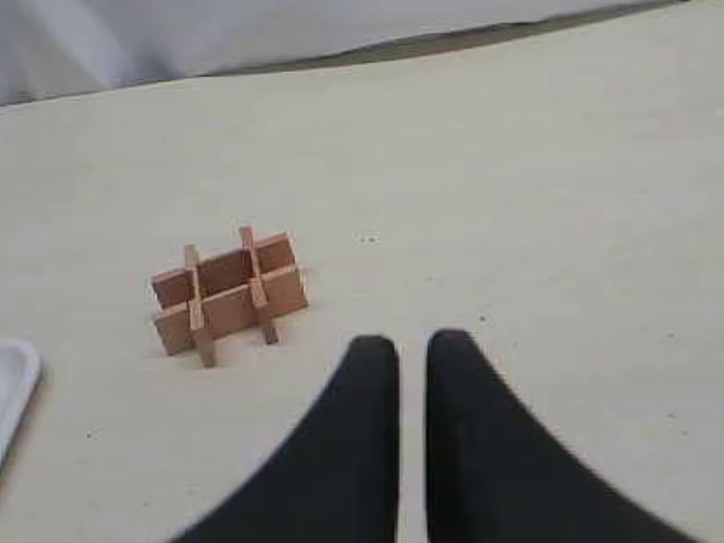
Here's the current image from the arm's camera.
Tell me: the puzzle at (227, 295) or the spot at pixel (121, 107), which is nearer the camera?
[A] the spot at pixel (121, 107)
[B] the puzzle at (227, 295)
B

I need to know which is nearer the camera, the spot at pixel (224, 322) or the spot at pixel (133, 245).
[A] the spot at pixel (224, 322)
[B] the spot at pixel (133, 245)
A

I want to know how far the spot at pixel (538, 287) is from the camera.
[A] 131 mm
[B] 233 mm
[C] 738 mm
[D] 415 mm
D

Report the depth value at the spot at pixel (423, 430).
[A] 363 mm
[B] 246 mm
A

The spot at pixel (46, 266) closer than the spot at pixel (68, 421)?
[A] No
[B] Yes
A

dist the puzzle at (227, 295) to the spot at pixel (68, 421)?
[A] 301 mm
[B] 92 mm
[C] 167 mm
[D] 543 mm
B

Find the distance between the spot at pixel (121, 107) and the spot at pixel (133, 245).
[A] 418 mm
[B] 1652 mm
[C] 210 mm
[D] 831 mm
C

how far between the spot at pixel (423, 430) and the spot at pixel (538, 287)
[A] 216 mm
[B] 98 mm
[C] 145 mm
B

